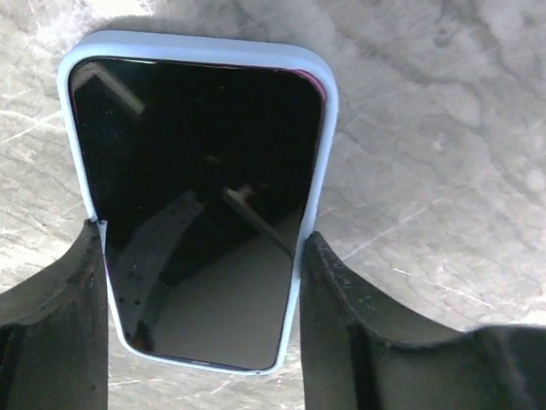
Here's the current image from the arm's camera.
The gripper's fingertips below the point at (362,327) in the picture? no
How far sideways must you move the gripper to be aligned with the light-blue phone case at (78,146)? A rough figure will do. left 4 centimetres
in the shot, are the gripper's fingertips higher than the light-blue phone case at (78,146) no
